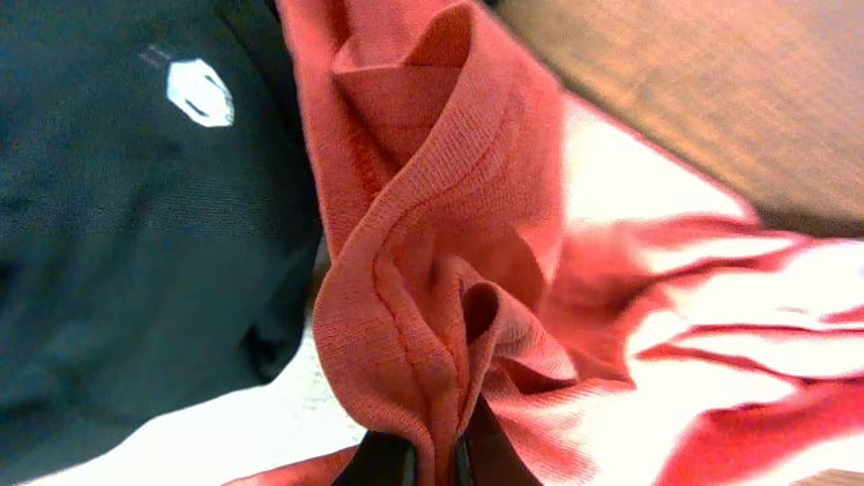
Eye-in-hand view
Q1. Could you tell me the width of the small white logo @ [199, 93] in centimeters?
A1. 1.5

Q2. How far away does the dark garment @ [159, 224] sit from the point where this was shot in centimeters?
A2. 14.3

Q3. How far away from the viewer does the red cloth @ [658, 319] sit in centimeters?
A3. 21.7

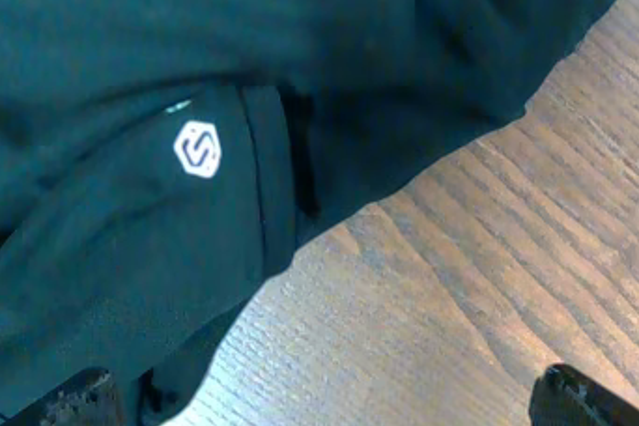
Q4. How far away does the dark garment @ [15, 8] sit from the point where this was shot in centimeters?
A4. 23.0

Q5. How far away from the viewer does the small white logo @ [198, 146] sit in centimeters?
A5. 20.8

